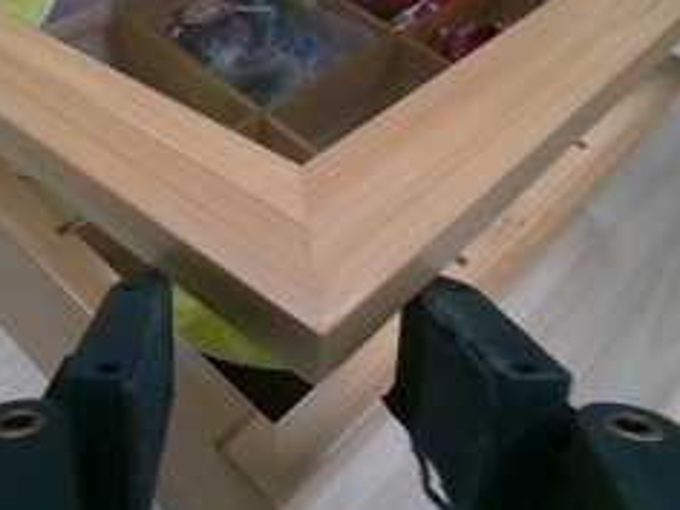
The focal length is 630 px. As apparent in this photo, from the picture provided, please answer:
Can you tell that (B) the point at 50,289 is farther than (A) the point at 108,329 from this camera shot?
Yes

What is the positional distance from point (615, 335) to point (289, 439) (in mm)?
181

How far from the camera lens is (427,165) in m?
0.10

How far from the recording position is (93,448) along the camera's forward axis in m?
0.07

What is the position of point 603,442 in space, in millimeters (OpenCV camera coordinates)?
(26, 19, 68)

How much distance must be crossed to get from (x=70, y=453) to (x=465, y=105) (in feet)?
0.27

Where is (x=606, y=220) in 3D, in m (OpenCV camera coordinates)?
(0.117, -0.015, 0.304)

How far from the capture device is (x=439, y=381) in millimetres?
84

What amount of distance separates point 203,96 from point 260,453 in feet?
0.39

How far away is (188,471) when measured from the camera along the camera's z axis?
0.14m

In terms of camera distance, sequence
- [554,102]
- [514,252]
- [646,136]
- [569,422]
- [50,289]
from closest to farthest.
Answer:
[569,422] → [554,102] → [50,289] → [514,252] → [646,136]

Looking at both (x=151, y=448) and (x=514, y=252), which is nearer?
(x=151, y=448)

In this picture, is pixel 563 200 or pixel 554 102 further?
pixel 563 200

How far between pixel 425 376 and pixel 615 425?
0.02m

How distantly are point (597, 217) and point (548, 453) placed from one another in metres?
0.25

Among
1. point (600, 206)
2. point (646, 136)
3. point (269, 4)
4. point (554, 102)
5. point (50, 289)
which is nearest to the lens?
point (554, 102)

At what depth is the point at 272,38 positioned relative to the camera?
0.23 meters

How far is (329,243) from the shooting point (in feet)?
0.28

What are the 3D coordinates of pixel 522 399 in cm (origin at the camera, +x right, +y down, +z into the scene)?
(2.0, 1.6, 7.2)

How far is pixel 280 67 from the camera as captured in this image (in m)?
0.20

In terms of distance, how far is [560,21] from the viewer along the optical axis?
0.15 m

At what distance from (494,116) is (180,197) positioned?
5.4 centimetres

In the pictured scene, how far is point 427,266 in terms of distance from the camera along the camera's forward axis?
3.66 inches
